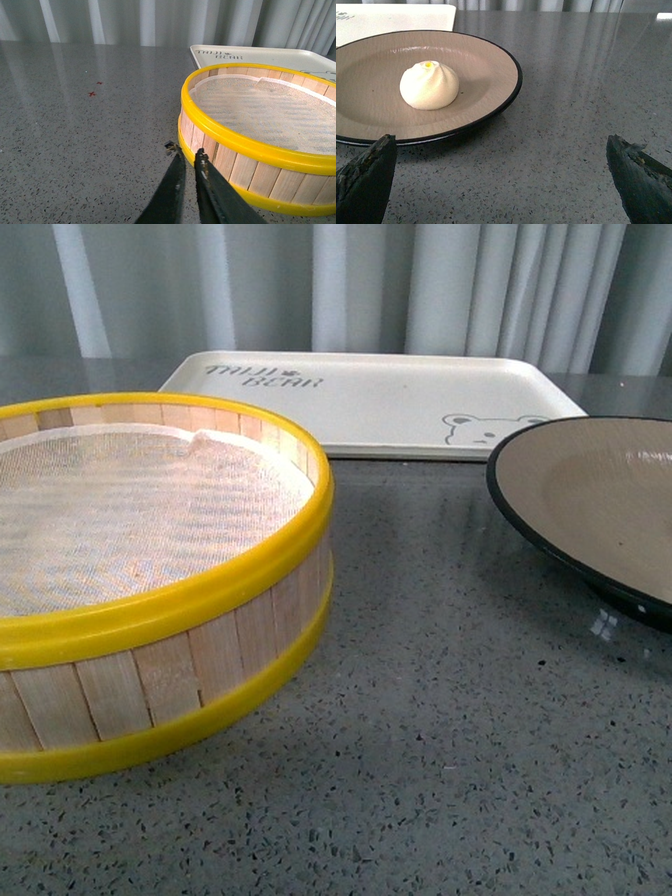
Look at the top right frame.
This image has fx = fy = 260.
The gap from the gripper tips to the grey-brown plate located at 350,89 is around 220 mm.
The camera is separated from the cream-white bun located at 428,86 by 238 mm.
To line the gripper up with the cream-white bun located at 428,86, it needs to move 51 mm to the left.
